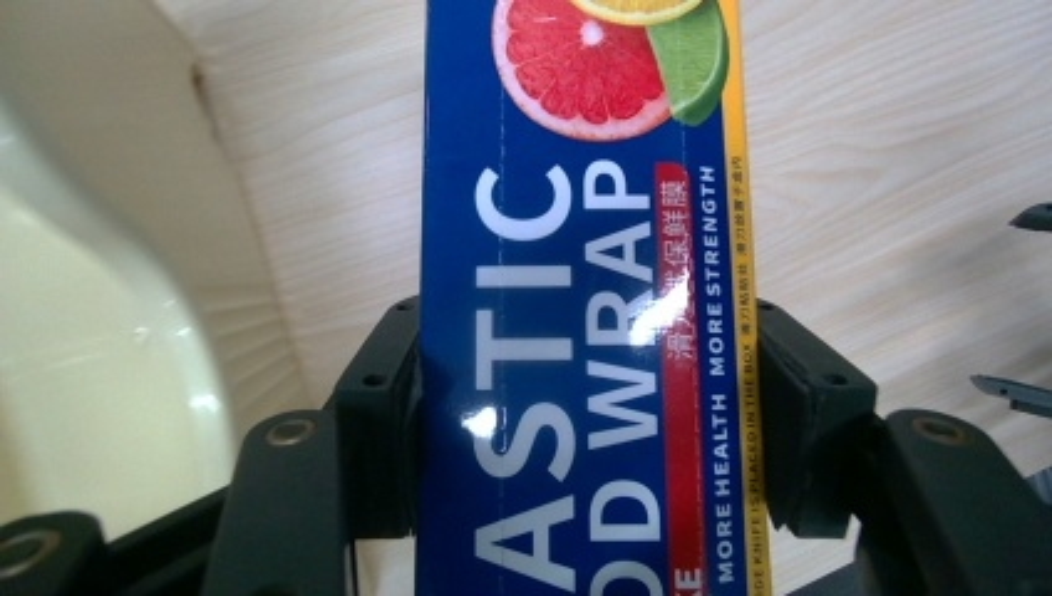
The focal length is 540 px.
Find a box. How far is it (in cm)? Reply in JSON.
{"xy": [594, 473], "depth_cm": 8.1}
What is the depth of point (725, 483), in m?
0.081
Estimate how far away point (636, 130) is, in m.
0.088
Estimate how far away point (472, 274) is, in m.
0.085
